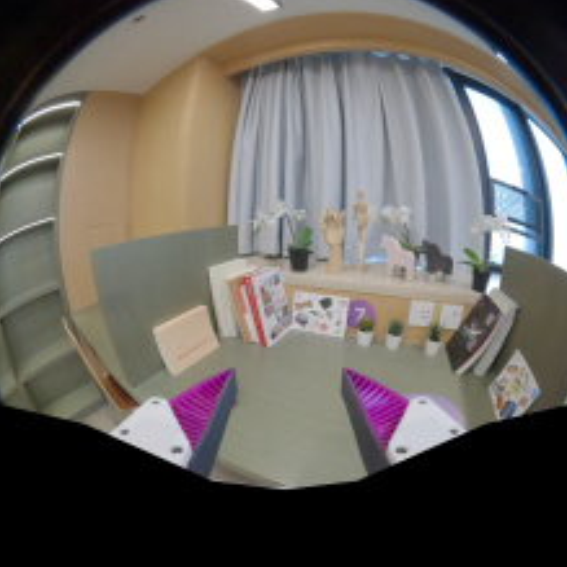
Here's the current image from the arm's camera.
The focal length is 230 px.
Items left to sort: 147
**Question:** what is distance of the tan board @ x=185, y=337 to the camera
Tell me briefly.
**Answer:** From the viewpoint of this photo, the tan board @ x=185, y=337 is 64.7 cm away.

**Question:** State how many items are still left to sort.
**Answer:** There are 147 items left to sort.

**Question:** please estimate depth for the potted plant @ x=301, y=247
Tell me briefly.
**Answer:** In camera coordinates, the potted plant @ x=301, y=247 has a depth of 90.1 cm.

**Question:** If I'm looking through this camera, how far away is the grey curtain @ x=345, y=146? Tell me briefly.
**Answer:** The grey curtain @ x=345, y=146 has a depth from the camera of 96.9 cm.

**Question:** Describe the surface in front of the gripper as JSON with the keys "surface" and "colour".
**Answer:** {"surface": "desk", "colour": "greyish green"}

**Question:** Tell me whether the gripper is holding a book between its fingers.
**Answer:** No, there is nothing between the gripper's fingers.

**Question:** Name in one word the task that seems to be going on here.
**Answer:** Tidying

